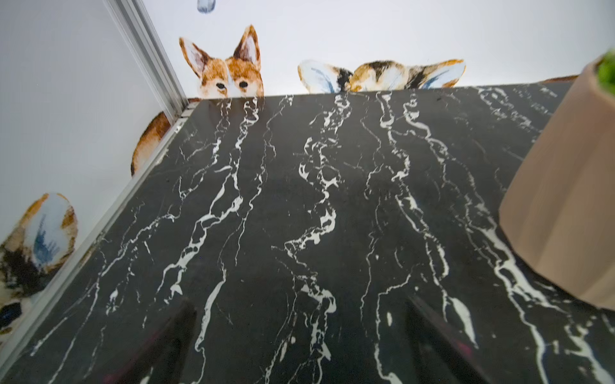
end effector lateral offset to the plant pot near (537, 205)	Right by 17 cm
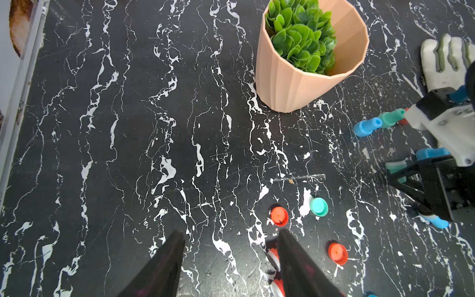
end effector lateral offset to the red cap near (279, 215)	Right by 7 cm
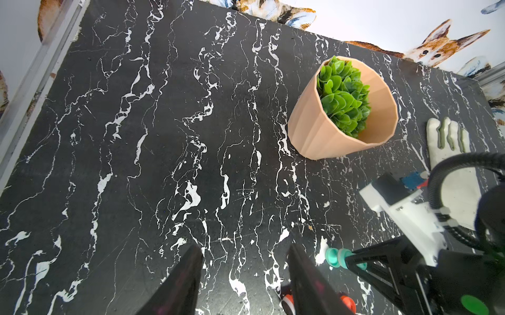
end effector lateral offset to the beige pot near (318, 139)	Right by 10 cm
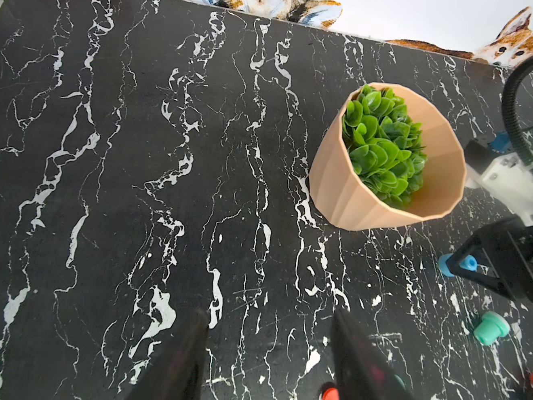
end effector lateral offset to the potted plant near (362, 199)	Right by 8 cm
